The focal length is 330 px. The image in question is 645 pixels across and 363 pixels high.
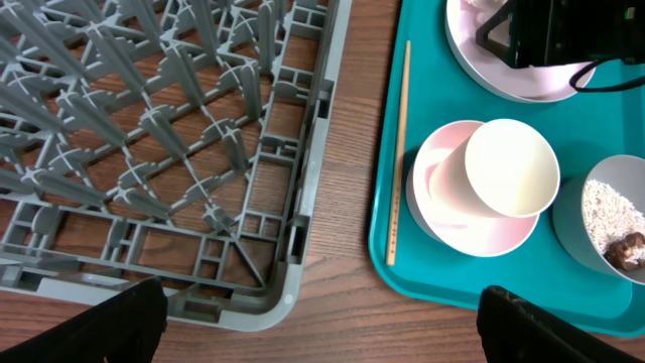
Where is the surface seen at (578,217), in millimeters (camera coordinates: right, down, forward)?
(238, 32, 302)

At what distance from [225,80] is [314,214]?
144mm

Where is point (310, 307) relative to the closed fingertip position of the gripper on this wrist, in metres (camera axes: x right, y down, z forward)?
(-0.010, 0.074, 0.188)

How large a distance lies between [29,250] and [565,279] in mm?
474

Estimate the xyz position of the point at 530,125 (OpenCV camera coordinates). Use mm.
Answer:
(230, -63, 361)

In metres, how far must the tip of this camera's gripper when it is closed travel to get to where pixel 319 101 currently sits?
0.15

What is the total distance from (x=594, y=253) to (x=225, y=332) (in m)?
0.33

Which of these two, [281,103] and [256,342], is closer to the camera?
[256,342]

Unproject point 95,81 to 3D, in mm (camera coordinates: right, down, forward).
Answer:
(-206, -92, 293)

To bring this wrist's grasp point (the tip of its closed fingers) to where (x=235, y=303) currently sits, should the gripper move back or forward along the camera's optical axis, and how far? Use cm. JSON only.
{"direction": "forward", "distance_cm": 11.3}

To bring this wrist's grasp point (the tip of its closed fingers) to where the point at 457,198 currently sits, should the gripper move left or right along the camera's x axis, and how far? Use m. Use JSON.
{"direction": "right", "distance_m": 0.104}

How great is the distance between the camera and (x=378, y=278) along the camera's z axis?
29.8 cm

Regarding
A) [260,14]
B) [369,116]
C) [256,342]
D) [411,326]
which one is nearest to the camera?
[260,14]

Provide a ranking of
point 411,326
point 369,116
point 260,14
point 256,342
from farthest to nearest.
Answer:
point 369,116 > point 411,326 > point 256,342 > point 260,14

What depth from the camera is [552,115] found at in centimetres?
36.8

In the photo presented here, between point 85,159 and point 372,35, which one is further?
point 372,35

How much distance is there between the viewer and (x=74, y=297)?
169 millimetres

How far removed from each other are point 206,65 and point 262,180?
12.5cm

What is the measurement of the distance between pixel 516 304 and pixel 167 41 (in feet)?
1.10

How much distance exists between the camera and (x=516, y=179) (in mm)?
241

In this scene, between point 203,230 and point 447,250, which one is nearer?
point 203,230

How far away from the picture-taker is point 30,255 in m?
0.24

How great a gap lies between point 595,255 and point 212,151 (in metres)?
0.36

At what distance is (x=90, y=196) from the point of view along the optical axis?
0.794ft

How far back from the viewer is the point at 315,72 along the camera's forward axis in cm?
29.8

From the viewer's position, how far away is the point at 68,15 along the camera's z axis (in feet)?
0.95

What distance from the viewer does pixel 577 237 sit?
0.999ft
